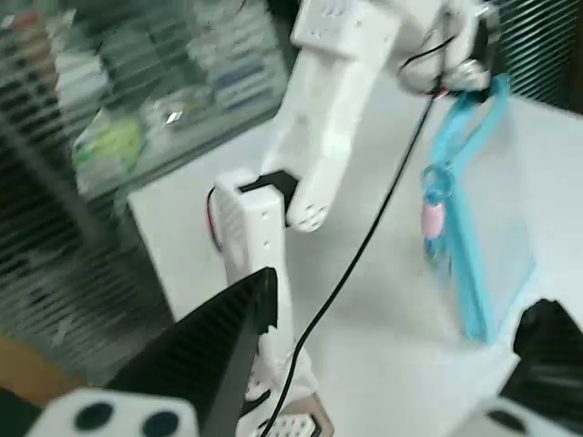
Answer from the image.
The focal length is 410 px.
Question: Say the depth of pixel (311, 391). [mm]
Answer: approx. 371 mm

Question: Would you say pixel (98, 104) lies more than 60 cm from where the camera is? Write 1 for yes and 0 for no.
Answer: 1

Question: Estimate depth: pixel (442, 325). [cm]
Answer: approx. 39.6 cm

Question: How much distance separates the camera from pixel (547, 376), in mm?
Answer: approx. 81 mm

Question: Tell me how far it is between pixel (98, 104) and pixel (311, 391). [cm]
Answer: approx. 67.6 cm

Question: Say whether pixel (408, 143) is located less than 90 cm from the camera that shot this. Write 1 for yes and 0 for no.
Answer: 1

